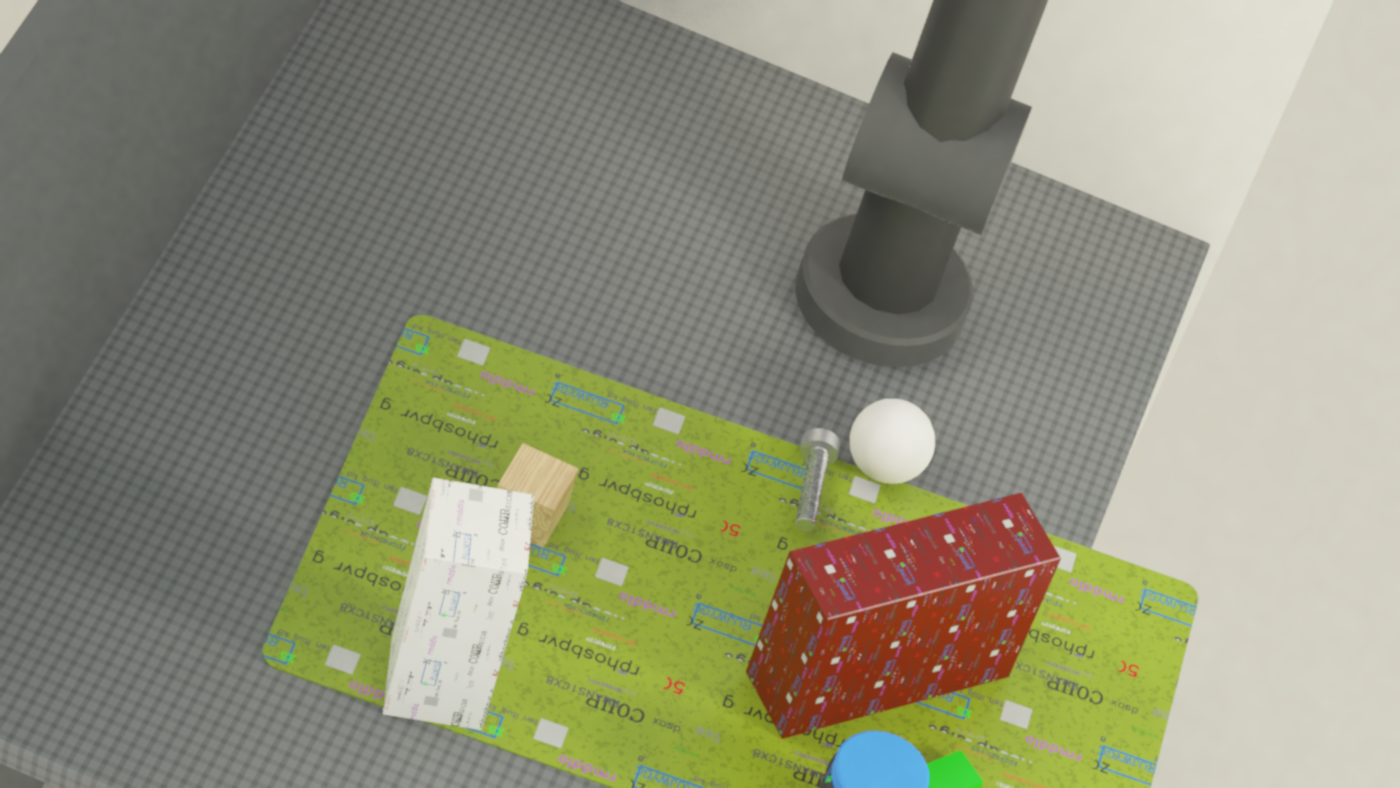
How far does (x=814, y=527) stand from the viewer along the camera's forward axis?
3389 millimetres

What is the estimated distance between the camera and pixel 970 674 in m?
3.321

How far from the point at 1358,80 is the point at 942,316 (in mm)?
1418

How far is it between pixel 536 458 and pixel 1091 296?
554 millimetres

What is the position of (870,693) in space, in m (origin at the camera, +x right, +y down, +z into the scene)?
(0.128, 0.224, 3.275)

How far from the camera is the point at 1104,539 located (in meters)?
4.318

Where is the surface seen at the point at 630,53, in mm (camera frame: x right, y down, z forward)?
(-59, -288, 3700)

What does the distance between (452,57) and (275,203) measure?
0.235 metres

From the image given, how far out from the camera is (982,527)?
324.2 centimetres

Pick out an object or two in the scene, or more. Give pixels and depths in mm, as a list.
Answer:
- box [458,603]: 3105 mm

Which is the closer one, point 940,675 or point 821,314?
point 940,675

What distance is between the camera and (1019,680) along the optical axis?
11.003ft

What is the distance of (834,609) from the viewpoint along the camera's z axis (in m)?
3.163

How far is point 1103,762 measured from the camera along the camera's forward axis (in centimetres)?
332.0

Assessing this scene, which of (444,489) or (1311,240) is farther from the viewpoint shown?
(1311,240)

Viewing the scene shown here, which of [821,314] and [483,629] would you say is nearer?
[483,629]

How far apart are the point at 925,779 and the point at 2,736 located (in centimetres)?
66.3

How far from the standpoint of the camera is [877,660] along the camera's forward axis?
3.239m
